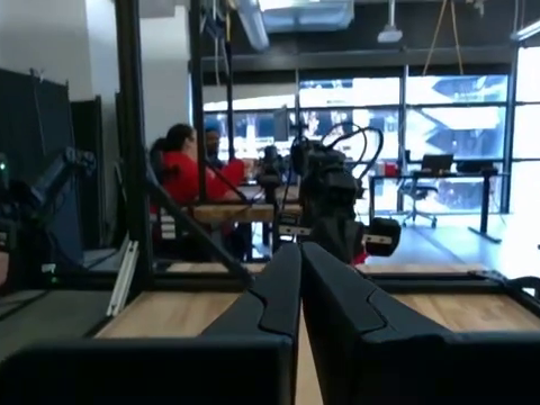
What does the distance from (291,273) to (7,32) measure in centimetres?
464.3

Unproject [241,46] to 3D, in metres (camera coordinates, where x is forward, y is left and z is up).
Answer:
(4.505, 0.353, 1.933)

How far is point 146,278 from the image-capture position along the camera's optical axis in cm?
75.3

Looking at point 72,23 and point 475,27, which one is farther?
point 475,27

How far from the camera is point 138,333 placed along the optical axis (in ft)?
1.92

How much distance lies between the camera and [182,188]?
2.00m

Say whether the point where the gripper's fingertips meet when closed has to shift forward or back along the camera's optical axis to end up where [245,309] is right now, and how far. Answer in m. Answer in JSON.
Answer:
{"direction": "back", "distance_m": 0.044}

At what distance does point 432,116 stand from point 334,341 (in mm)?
4960

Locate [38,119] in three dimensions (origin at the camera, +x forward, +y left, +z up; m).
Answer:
(2.962, 1.888, 0.676)

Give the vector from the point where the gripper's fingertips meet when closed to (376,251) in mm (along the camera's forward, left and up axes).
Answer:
(454, -153, -58)

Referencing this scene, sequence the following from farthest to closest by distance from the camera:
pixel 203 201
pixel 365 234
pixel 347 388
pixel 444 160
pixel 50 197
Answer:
pixel 444 160 > pixel 203 201 > pixel 50 197 > pixel 365 234 > pixel 347 388

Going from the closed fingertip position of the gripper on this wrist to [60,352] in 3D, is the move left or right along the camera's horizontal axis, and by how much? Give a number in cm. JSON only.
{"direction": "left", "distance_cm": 3.1}

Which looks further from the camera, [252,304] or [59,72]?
[59,72]

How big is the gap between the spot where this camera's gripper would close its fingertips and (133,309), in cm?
64.5

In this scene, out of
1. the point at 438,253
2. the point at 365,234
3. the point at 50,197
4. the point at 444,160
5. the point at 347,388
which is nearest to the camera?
the point at 347,388

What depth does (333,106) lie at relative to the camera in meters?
4.57

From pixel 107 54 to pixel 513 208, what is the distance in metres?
5.00

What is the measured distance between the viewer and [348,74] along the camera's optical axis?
452.1cm

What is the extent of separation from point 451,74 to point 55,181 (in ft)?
15.44

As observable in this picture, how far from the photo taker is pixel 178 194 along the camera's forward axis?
199.3 cm

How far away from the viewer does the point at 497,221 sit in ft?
14.36

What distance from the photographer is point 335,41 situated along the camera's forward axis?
173.11 inches

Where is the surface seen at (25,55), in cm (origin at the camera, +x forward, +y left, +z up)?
(354.8, 240.2, 144.2)

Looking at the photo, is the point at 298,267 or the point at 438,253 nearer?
the point at 298,267

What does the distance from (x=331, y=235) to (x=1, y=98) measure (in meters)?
3.00

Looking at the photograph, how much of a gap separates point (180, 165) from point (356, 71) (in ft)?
10.62

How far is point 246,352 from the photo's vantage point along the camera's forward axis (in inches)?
1.36
